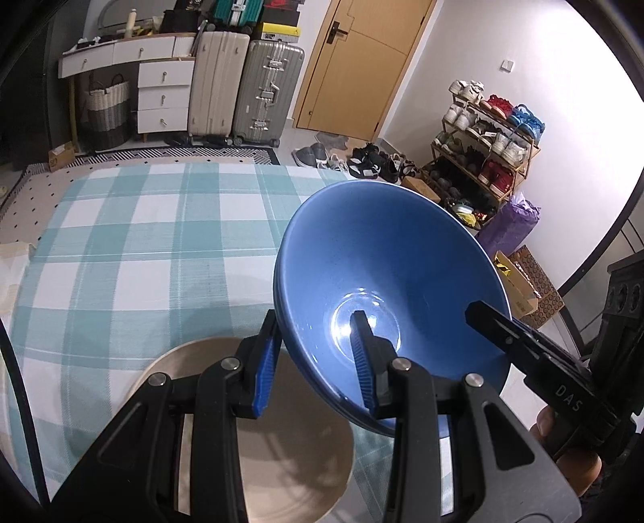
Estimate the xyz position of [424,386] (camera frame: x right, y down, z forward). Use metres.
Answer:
(0.033, 0.041, 0.061)

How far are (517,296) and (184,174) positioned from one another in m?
1.567

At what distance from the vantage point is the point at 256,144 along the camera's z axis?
1.878 m

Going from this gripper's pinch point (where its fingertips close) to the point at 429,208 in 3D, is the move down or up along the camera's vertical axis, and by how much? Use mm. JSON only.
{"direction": "up", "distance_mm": 75}

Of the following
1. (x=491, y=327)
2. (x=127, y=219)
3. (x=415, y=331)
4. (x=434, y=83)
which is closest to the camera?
(x=491, y=327)

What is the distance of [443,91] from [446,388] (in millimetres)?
2869

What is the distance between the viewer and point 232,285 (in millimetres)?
352

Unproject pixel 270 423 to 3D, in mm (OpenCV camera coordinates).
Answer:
(-50, 195, 227)

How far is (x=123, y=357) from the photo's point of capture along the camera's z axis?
0.218 meters

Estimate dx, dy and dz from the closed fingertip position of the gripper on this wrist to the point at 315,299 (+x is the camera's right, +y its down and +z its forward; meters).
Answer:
(0.000, -0.001, 0.045)

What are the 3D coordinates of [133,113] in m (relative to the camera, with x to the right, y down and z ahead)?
(-1.489, -1.137, 1.368)

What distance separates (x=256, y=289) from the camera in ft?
1.178

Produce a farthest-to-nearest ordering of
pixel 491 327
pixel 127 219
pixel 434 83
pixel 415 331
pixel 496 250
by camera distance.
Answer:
pixel 434 83
pixel 496 250
pixel 127 219
pixel 415 331
pixel 491 327

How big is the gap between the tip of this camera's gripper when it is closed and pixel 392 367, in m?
0.063

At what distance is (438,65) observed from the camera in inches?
74.34

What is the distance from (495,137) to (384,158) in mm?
1069

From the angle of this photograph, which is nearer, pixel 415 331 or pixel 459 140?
pixel 415 331

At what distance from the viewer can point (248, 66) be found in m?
1.336

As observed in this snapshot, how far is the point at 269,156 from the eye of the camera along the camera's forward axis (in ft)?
5.945

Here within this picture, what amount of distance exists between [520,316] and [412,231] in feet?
4.535

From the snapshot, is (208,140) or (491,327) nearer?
(491,327)

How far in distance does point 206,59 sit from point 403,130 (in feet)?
7.439

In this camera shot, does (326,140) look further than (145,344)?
Yes

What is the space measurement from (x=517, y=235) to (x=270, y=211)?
1719 millimetres

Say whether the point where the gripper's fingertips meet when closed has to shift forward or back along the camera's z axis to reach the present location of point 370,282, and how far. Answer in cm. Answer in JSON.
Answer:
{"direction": "forward", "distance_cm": 8.6}

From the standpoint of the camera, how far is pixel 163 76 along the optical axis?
1.140m

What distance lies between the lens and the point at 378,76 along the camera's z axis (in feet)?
7.067
